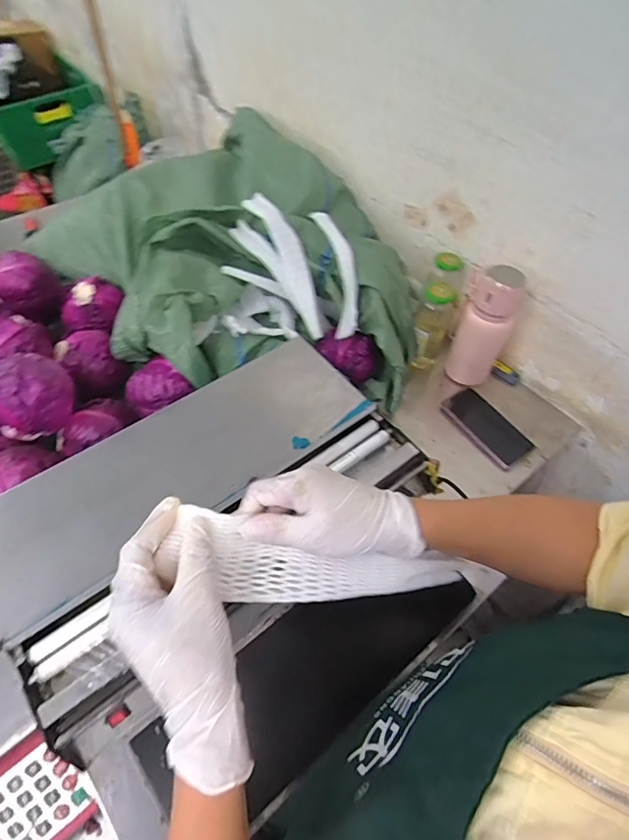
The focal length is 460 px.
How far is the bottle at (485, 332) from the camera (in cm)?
78.8
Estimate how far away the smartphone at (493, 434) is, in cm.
79.1
